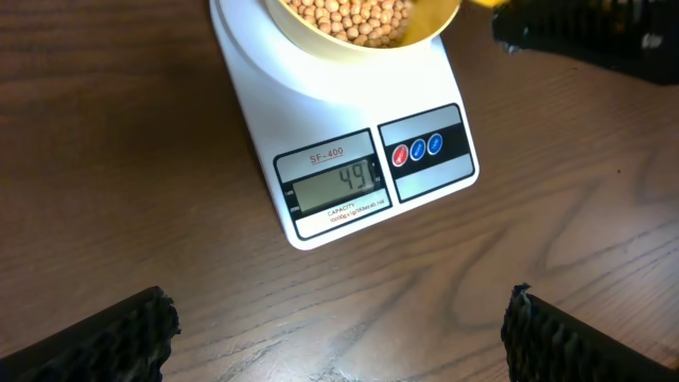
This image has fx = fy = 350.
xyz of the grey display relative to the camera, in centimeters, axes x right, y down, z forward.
0.0, -0.6, 22.2

